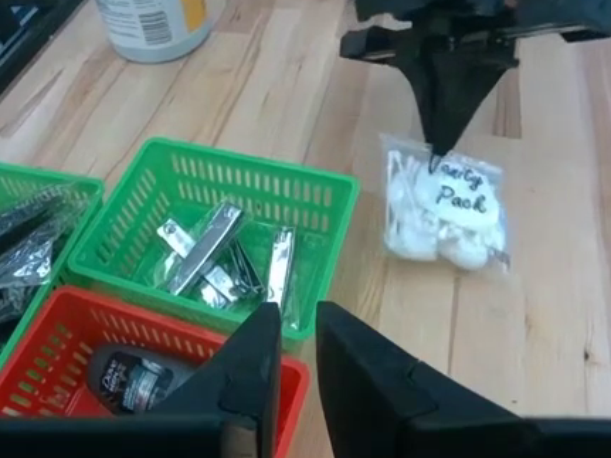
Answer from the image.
**Question:** Guess how far the spot at (302,335) is from the lens. Answer in inches. Return JSON.
**Answer:** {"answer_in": 9.2}

**Question:** Depth reading at the spot at (220,206), in inches? Return JSON.
**Answer:** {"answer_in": 12.6}

**Question:** What's the z-distance of the spot at (53,322) from the camera, in inches? Return JSON.
**Answer:** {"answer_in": 9.7}

**Question:** How far does the camera sit from the spot at (48,114), in inches? Return JSON.
**Answer:** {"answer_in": 16.5}

**Question:** Can you measure the spot at (302,335) to the spot at (220,206), in inches? Return JSON.
**Answer:** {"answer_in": 4.9}

